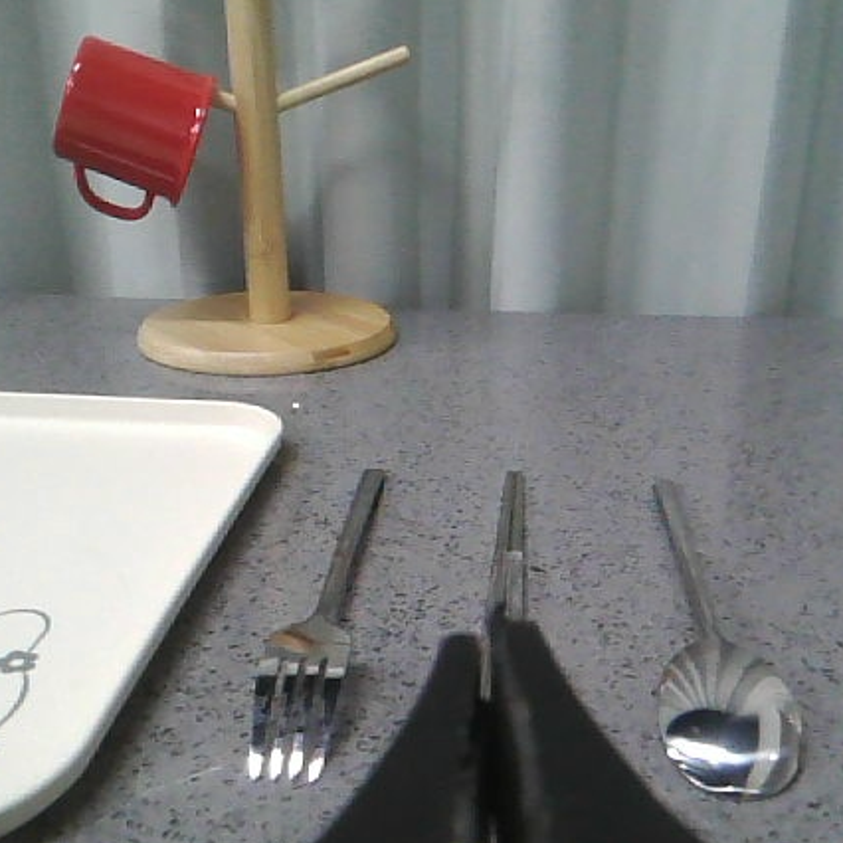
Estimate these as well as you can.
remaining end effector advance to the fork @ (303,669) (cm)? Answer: 12.6 cm
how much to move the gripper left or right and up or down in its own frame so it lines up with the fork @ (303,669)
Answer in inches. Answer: 2.0 in to the left, 3.2 in down
